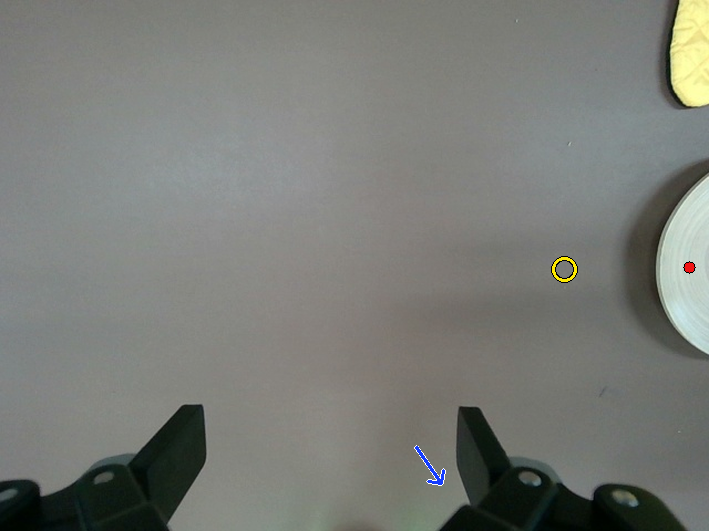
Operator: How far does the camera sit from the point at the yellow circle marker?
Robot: roughly 24.7in
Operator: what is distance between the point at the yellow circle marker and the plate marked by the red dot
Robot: roughly 6.6in
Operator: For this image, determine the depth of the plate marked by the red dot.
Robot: roughly 23.6in
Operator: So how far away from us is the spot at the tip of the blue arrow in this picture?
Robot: roughly 27.0in
